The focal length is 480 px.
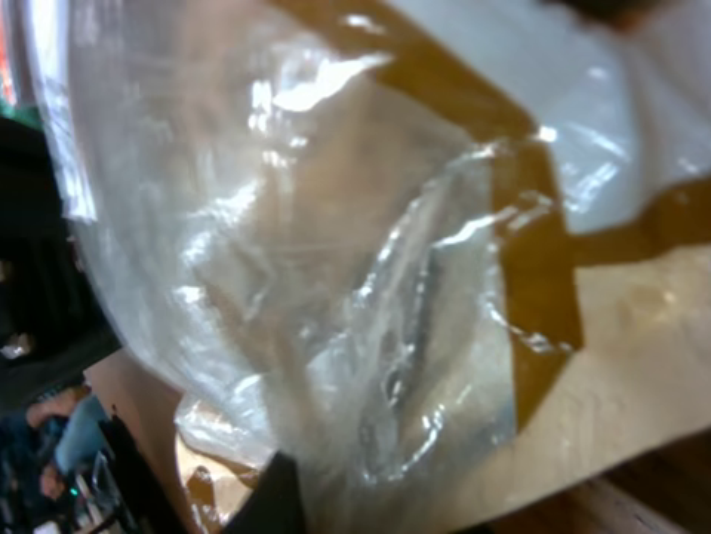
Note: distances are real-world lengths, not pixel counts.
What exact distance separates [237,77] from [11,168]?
5.7 centimetres

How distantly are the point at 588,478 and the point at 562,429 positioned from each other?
0.013m

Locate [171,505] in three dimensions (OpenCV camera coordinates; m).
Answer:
(-0.152, 0.196, 0.400)

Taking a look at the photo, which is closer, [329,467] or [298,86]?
[329,467]

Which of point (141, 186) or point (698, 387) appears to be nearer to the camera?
point (698, 387)

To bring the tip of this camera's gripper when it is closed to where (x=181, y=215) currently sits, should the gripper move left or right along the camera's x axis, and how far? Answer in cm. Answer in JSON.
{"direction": "left", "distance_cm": 4.8}

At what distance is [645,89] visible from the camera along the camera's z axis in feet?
0.193

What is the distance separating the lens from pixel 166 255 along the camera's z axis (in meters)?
0.126

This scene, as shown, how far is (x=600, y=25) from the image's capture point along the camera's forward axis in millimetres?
61

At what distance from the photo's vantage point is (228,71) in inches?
4.52

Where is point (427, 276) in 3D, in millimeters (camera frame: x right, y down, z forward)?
(13, 2, 87)

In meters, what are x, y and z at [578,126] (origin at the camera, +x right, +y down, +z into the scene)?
(0.031, -0.019, 0.065)

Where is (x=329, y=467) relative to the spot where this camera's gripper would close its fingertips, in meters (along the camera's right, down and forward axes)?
(-0.007, -0.004, -0.021)

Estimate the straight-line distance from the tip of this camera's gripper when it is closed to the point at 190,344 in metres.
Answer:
0.054

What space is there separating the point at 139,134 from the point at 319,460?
0.101 m

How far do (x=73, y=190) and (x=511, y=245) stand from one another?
0.374ft

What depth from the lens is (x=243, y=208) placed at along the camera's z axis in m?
0.115

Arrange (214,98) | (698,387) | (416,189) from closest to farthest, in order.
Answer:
(698,387)
(416,189)
(214,98)

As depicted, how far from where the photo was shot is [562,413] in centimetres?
7.8

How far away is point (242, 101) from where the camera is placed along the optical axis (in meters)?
0.113

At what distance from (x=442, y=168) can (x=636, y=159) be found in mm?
31

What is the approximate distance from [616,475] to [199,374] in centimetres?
9.3

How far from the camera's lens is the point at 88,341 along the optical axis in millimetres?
129

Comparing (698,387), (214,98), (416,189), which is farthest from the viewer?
(214,98)

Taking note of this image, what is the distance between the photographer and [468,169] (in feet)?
0.258

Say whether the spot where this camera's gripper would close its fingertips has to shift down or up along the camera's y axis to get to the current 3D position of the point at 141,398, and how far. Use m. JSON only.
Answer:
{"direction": "down", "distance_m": 0.061}

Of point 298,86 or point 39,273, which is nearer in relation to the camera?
point 298,86
